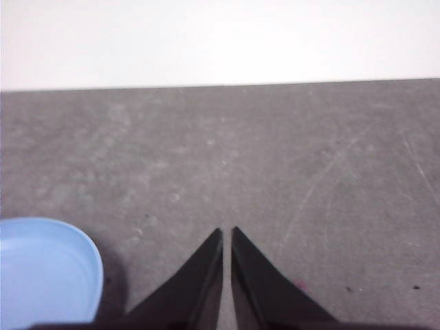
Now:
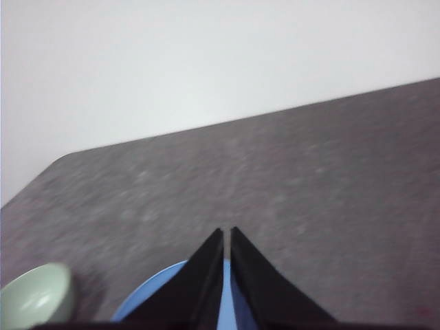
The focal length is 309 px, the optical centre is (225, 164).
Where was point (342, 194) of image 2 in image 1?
[230, 165]
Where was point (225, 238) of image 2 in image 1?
[76, 203]
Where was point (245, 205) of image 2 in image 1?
[114, 168]
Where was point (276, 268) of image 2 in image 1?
[135, 237]
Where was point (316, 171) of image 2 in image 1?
[206, 142]
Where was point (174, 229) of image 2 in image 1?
[6, 189]
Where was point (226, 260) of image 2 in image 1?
[68, 226]
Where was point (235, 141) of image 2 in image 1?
[122, 107]
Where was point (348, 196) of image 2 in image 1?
[235, 167]
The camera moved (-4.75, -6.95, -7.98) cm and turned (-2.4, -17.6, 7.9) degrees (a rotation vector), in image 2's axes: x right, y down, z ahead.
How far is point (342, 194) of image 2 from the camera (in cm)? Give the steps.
In image 1: (230, 165)
Lens distortion: small
Without the rotation = (230, 165) rotated by (2.4, 17.6, -7.9) degrees = (327, 144)
Parallax in y = 144 - 194 = -50 px
Pixels from centre = 144 - 164 = -20 px
Depth = (focal length * move down - pixels from centre * move ahead) / parallax = (309 * (-6.95) - (-20) * (-7.98)) / (-50) = (-2147.55 - 159.6) / (-50) = -2307.15 / (-50) = 46.1 cm
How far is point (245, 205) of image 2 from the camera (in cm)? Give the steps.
In image 1: (114, 168)
Lens distortion: small
Without the rotation = (114, 168) rotated by (2.4, 17.6, -7.9) degrees = (214, 163)
Parallax in y = 163 - 205 = -42 px
Pixels from centre = 163 - 164 = -1 px
Depth = (focal length * move down - pixels from centre * move ahead) / parallax = (309 * (-6.95) - (-1) * (-7.98)) / (-42) = (-2147.55 - 7.98) / (-42) = -2155.53 / (-42) = 51.3 cm
